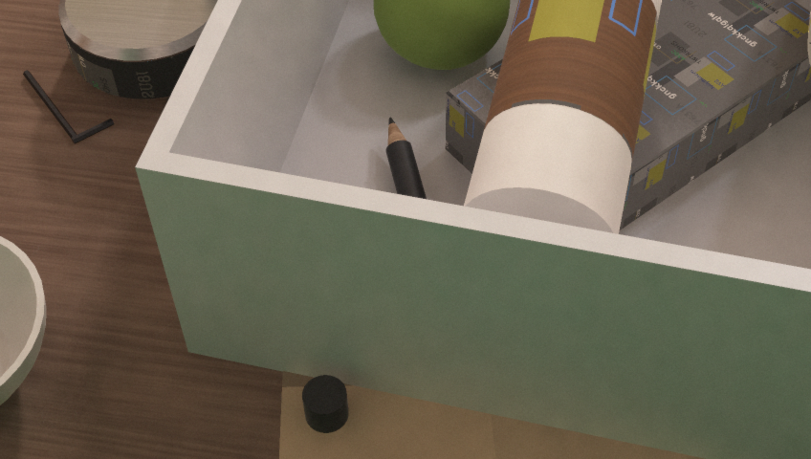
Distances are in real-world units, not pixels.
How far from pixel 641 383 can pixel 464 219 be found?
0.333 feet

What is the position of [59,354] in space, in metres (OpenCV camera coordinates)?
(-0.146, 0.053, 0.527)

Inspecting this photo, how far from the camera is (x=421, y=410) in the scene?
50.7 centimetres

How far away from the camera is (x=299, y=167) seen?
1.915 ft

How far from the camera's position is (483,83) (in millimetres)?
559

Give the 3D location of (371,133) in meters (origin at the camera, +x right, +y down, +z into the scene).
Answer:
(-0.016, -0.046, 0.596)

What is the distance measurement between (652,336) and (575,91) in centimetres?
10.1

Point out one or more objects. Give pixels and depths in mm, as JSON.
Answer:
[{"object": "hex key", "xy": [59, 116], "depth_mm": 606}]

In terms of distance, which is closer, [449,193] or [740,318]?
[740,318]

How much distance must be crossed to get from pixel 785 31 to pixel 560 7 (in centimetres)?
13.7

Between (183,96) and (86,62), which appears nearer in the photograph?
(183,96)

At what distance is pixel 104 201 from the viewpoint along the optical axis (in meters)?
0.577

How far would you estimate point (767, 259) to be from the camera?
1.795 ft

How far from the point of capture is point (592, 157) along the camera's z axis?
18.20 inches

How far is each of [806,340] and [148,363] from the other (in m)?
0.265

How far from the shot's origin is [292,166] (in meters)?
0.584

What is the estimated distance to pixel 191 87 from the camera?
454 millimetres

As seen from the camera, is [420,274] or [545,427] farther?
[545,427]
